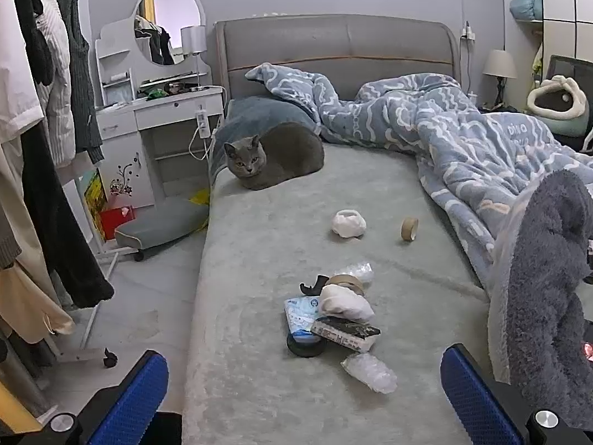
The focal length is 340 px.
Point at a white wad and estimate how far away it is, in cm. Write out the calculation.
Pixel: (349, 223)
Opposite edges: (332, 224), (365, 224)
Size in pixels = 365 - 332 = 33 px
True size ~ 6.5 cm
Depth = focal length * true size / size in pixels = 340 * 6.5 / 33 = 67.0 cm
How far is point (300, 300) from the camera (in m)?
0.48
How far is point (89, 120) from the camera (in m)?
0.97
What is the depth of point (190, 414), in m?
0.36
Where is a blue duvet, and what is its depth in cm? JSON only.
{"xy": [497, 144], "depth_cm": 90.2}
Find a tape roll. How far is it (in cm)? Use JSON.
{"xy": [409, 229], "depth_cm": 60.9}
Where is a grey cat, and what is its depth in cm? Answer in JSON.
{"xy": [274, 154], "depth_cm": 93.7}
